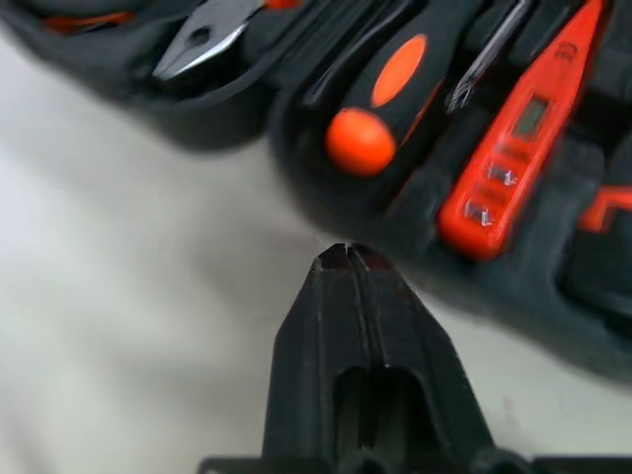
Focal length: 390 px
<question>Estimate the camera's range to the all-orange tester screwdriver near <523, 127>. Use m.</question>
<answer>Roughly 0.116 metres.</answer>
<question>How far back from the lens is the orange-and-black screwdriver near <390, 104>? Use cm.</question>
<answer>Roughly 12.1 centimetres.</answer>
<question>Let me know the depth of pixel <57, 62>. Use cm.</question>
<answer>Roughly 15.3 centimetres.</answer>
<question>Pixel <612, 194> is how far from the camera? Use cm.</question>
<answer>Roughly 11.6 centimetres.</answer>
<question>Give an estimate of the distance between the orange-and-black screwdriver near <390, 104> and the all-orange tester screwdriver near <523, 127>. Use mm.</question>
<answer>Roughly 40 millimetres.</answer>
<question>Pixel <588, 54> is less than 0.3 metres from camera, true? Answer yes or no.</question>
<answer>Yes.</answer>
